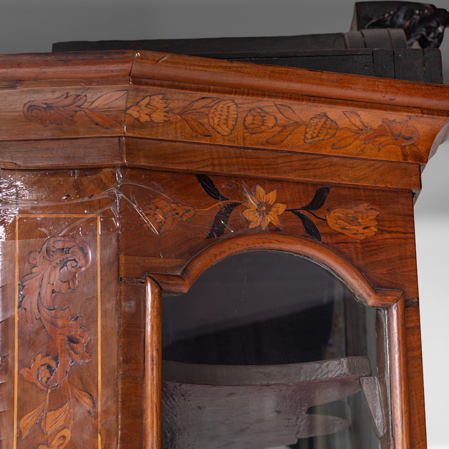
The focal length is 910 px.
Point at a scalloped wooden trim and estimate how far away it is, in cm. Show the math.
Pixel: (280, 245)
Edges: (152, 274), (402, 291)
Span in pixels = √((402 − 152)² + (291 − 274)²) = 251 px
Real span ≈ 28.0 cm
Distance from the camera = focal length × real span ÷ span in pixels = 910 × 28.0 ÷ 251 = 101.5 cm
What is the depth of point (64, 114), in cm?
95.0
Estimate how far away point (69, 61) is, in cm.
90.1
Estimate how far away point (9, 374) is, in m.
0.931
